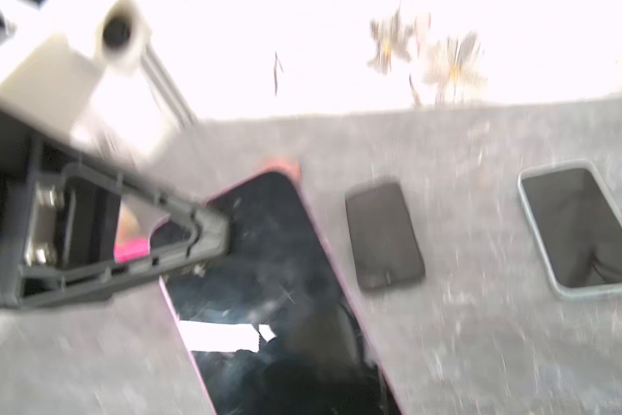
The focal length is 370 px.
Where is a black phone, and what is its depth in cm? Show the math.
Location: (388, 259)
Edge pixels: (351, 241), (413, 229)
Size in the image = sqrt((413 - 351)^2 + (241 - 229)^2) = 63 px
Actual size ≈ 7.4 cm
Distance from the camera = focal length * actual size / size in the image = 370 * 7.4 / 63 = 43.5 cm
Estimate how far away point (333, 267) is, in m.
0.159
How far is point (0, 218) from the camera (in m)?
0.139
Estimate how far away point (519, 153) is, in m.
0.458
